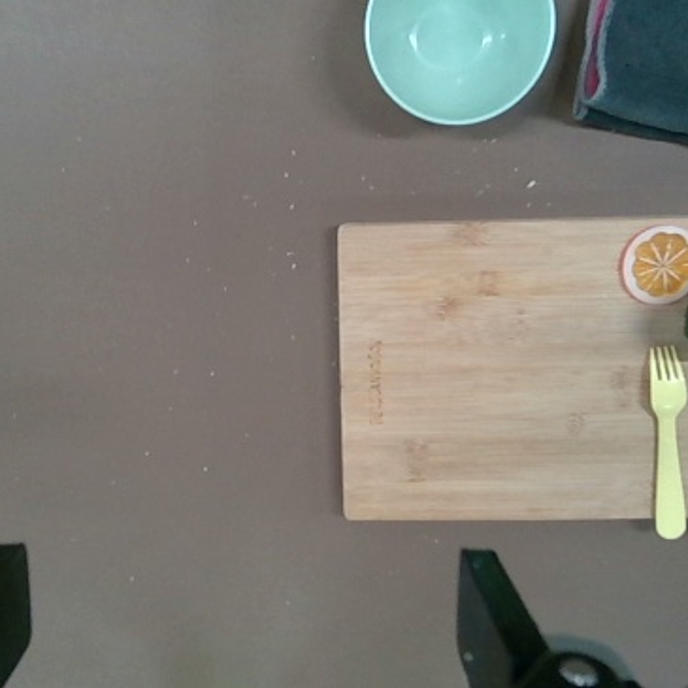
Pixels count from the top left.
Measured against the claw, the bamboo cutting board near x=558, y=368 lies right.
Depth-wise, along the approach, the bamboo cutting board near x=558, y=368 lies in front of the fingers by 37.8 centimeters.
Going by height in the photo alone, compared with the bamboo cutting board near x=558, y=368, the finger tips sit lower.
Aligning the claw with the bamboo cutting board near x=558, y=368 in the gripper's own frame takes 20.9 centimeters right and 3.5 centimeters down.
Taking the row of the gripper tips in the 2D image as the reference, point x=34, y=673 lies below it.
